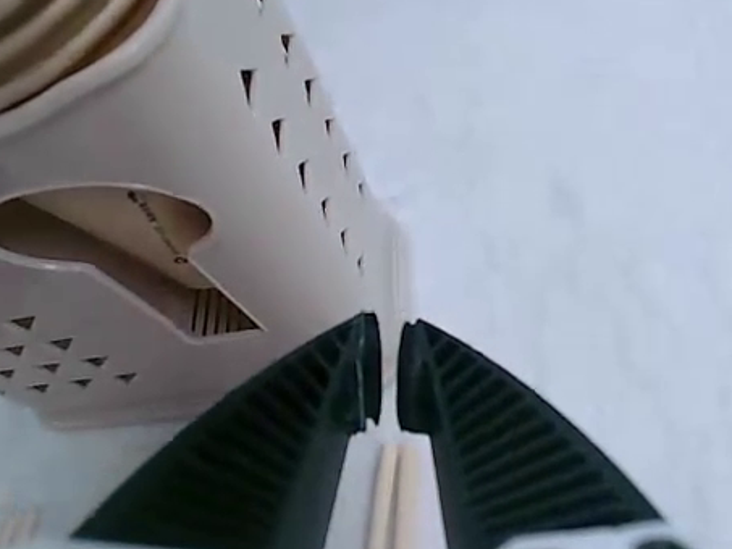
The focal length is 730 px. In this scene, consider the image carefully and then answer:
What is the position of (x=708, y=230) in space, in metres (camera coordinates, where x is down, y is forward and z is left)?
(-0.015, 0.244, -0.118)

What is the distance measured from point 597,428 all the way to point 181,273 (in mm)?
133

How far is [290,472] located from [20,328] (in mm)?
129

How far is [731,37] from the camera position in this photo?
27.9cm

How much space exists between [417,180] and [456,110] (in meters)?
0.038

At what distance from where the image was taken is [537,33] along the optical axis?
0.312 m

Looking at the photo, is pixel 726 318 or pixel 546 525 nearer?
pixel 546 525

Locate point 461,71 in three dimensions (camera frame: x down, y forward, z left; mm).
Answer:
(-89, 314, -42)

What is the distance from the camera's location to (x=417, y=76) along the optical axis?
1.054 ft

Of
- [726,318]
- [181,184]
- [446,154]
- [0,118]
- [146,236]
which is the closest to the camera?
[0,118]

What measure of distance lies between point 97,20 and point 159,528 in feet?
0.225

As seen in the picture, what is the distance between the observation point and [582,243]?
257 mm

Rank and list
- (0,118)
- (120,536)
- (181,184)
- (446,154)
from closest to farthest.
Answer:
1. (120,536)
2. (0,118)
3. (181,184)
4. (446,154)

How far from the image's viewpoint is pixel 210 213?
0.501 ft

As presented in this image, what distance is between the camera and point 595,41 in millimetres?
300

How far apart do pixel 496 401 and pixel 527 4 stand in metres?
0.260

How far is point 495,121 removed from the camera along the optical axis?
0.970 feet

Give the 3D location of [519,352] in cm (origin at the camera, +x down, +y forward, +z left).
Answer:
(2.7, 24.4, -5.2)

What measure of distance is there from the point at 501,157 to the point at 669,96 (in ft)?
0.229

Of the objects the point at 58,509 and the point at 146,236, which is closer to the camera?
the point at 146,236

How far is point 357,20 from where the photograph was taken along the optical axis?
352mm

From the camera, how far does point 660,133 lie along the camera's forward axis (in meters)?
0.269

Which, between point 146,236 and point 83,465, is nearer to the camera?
point 146,236
